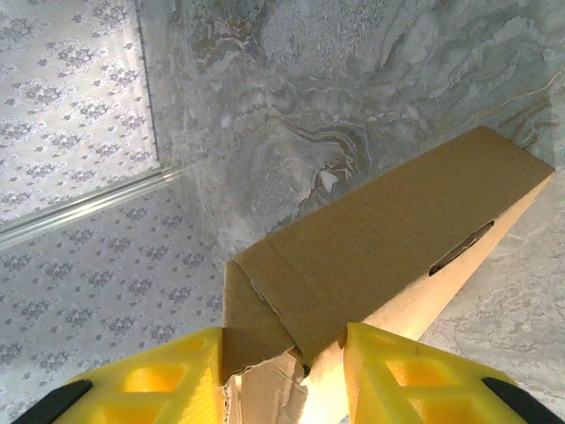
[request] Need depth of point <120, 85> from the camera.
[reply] 62.2 cm.
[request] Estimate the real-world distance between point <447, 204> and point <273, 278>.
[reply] 7.3 cm.
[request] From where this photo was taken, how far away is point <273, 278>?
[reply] 10.0 cm.
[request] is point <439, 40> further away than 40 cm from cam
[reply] No.
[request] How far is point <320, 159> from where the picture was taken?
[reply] 28.4 cm.
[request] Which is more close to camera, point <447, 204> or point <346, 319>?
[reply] Point <346, 319>.
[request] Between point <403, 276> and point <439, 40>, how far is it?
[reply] 12.4 cm.
